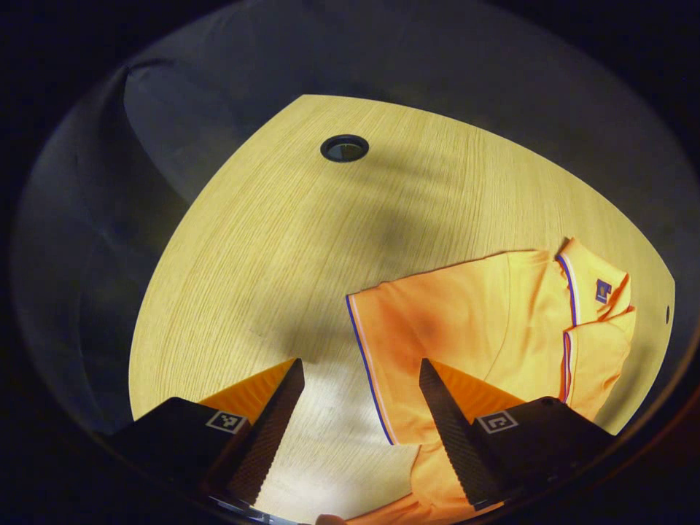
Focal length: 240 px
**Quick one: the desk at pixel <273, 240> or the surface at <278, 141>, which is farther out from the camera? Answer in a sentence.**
I'd go with the surface at <278, 141>.

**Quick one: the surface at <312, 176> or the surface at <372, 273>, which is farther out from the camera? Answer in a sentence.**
I'd go with the surface at <312, 176>.

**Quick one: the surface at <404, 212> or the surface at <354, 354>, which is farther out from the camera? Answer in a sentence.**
I'd go with the surface at <404, 212>.

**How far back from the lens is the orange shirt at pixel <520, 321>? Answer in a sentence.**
It's about 17.2 cm away.

